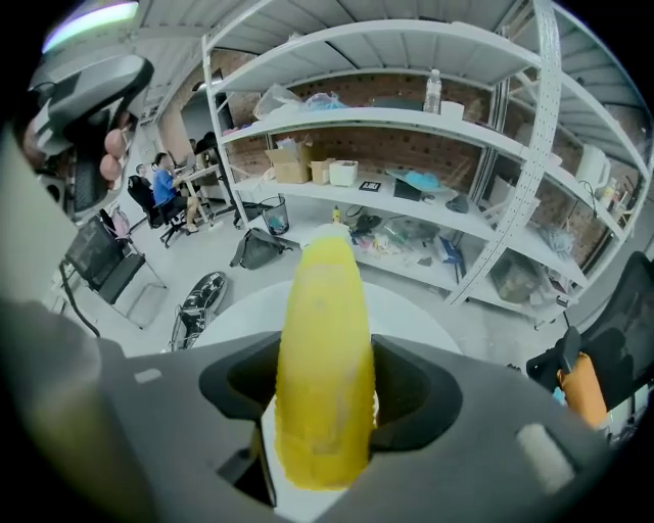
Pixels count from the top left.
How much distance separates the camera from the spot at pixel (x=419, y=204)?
~690 millimeters

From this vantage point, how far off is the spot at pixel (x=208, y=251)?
~1454 millimeters

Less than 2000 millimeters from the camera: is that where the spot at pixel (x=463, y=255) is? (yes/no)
yes

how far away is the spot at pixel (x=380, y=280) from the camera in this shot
~1087 millimeters

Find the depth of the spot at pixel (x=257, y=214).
~1811 millimeters

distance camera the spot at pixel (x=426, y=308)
~894 millimeters

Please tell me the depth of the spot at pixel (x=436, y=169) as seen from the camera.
~933 millimeters

